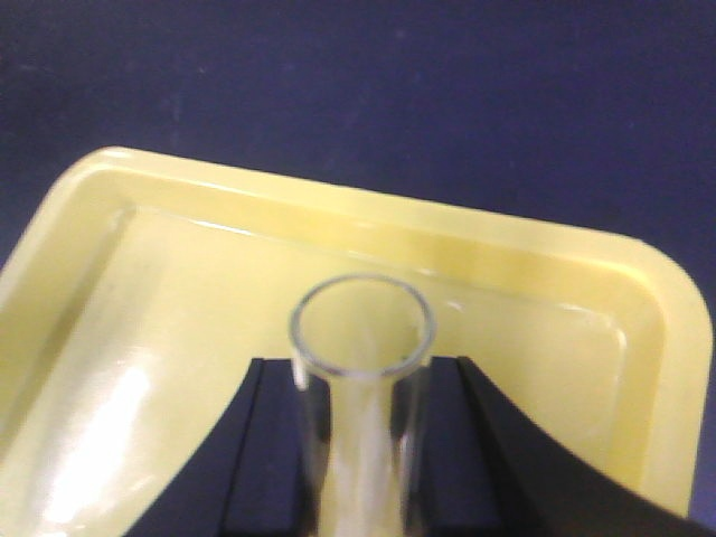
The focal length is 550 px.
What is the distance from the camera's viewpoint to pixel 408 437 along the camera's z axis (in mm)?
91

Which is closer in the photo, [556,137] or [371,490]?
[371,490]

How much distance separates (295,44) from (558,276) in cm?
23.9

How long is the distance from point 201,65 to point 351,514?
0.353 metres

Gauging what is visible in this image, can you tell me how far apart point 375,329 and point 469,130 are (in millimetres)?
218

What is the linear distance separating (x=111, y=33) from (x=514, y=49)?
31.8 centimetres

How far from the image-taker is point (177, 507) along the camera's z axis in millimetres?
72

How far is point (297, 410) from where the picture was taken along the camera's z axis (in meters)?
0.094

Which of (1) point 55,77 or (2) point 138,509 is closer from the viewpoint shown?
(2) point 138,509

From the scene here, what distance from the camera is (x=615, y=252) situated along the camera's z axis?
0.217 m

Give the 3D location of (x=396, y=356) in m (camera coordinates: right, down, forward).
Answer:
(0.007, 0.018, 0.094)

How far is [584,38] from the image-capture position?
0.301m

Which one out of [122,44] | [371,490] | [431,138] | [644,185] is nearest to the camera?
[371,490]

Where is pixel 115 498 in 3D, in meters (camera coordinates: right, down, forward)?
(-0.120, 0.123, 0.277)

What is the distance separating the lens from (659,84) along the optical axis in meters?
0.276

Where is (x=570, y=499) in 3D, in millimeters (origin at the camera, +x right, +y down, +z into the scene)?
(26, 30, 67)

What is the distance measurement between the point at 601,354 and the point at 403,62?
0.201m

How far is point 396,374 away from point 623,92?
24.9 cm

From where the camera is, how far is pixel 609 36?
0.973 ft

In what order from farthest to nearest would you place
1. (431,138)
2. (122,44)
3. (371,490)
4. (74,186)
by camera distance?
(122,44), (74,186), (431,138), (371,490)

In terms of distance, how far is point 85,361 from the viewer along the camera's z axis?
317 millimetres

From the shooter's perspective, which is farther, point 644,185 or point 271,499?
point 644,185

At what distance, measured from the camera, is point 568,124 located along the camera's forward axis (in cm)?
28.1
